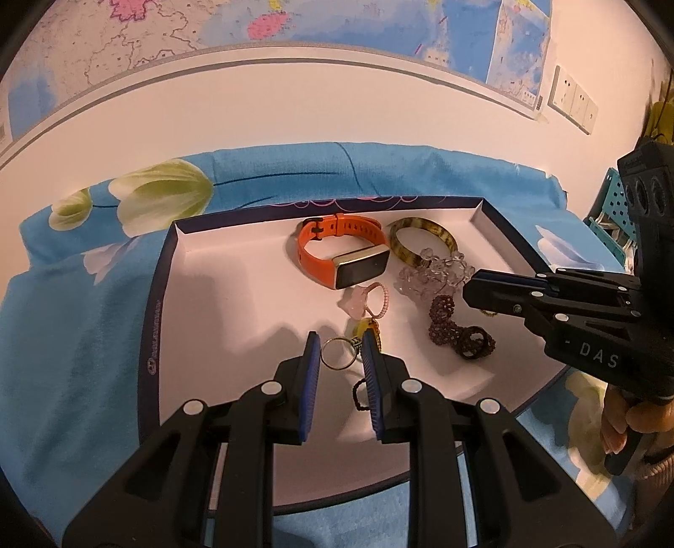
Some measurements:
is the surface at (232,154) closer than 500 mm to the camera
yep
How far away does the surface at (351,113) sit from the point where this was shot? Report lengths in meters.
0.242 m
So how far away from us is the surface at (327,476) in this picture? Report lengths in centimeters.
9.4 cm
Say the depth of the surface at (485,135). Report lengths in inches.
11.7 in
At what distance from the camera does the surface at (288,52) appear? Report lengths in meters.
0.175 m
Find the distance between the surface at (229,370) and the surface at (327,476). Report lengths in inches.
3.0 in
